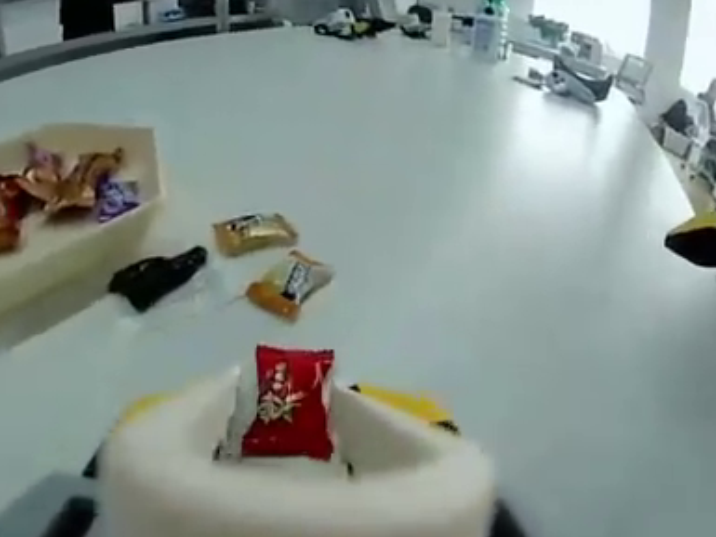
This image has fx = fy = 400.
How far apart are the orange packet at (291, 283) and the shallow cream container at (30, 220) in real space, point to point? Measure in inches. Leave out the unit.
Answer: 6.9
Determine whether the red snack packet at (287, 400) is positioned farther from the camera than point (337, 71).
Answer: No.
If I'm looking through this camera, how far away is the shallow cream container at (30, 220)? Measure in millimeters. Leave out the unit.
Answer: 181
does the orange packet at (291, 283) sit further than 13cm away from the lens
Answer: Yes.
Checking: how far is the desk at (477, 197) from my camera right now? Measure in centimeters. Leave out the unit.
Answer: 29.3
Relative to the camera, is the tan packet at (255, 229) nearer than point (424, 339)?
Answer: No.
